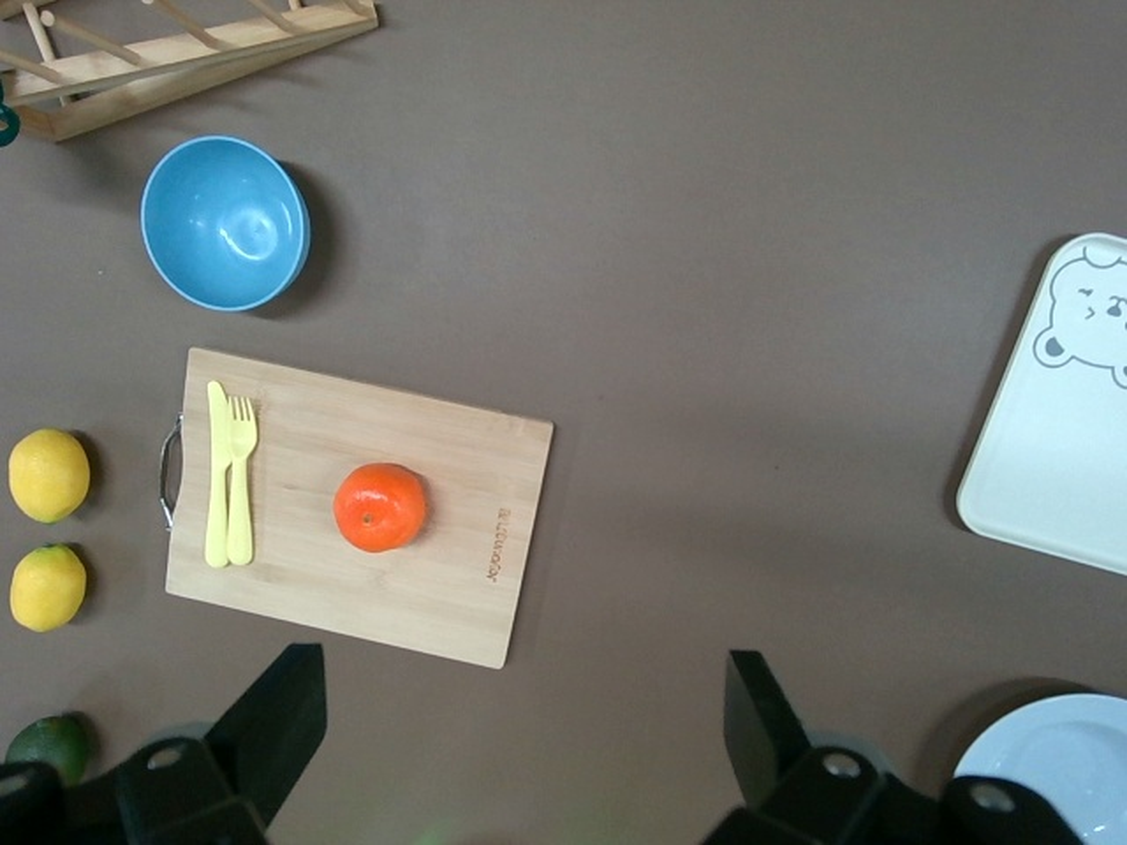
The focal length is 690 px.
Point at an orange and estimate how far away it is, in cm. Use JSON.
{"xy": [383, 507], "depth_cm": 55.6}
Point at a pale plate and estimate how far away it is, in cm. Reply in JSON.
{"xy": [1057, 766], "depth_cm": 62.6}
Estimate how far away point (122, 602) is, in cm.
65.9
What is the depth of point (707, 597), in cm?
62.7
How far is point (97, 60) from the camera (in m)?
0.516
